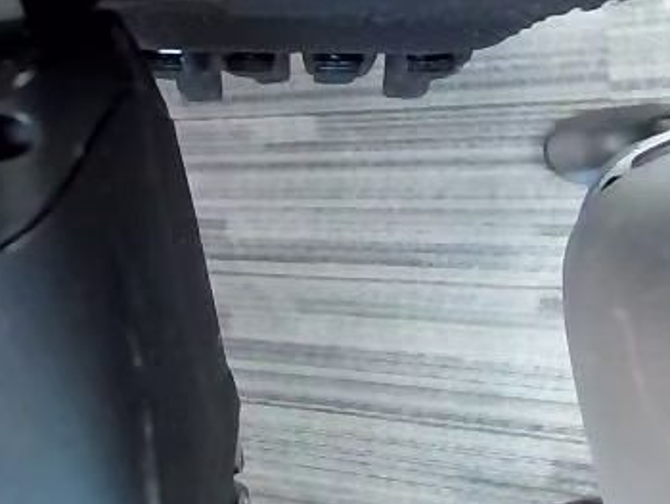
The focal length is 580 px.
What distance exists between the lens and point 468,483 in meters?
0.634

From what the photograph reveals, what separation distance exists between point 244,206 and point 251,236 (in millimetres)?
37

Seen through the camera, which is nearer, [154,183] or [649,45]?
[154,183]

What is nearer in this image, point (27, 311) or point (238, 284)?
point (27, 311)

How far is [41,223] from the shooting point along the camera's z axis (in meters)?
0.044

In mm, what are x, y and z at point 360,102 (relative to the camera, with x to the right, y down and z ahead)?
(28, -161, 624)

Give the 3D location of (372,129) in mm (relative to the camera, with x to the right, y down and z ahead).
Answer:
(39, -131, 624)

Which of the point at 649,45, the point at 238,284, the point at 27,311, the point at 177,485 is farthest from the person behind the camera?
the point at 238,284

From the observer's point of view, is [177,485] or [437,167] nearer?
[177,485]

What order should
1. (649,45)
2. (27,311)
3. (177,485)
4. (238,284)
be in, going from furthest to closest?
(238,284)
(649,45)
(177,485)
(27,311)

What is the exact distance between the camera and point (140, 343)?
0.058 m

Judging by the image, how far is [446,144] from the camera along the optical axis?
0.608 m

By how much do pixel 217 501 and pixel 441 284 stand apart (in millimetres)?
558

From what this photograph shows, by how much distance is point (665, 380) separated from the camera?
0.471 ft

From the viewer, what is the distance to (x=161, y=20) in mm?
68

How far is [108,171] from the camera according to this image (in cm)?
5.2

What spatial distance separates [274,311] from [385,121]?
0.243 metres

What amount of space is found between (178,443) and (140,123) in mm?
36

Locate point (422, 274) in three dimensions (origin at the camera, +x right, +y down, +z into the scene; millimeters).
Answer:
(87, 22, 625)

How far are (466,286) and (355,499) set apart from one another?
0.257 meters

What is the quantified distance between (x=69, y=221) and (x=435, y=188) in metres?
0.584

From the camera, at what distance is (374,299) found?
2.095 feet

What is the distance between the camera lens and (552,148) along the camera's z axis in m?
0.579
